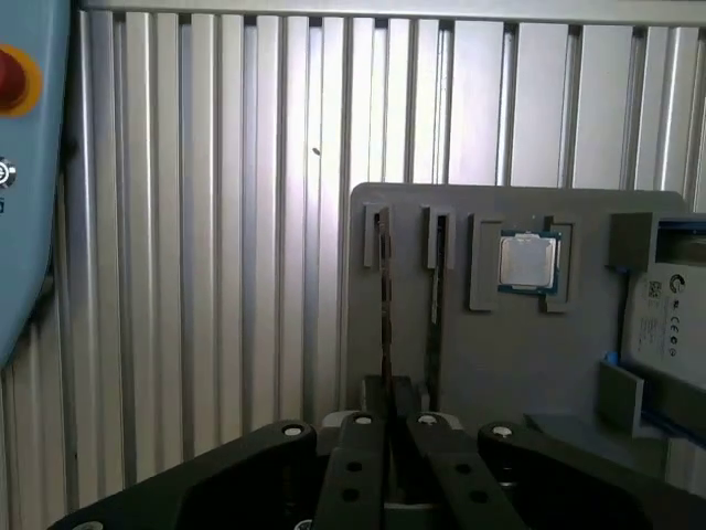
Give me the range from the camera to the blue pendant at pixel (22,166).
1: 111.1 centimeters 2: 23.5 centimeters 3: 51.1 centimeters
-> 2
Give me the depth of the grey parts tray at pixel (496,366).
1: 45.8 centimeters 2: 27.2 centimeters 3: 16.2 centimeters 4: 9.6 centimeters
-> 2
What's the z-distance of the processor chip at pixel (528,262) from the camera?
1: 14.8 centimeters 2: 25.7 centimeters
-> 2
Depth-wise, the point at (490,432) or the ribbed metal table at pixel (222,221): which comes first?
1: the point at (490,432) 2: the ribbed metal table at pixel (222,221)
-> 1
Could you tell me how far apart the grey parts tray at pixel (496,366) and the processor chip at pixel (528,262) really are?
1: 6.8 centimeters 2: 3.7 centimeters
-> 1
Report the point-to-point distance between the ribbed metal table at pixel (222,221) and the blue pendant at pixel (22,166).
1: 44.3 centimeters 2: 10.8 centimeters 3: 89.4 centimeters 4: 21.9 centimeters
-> 2
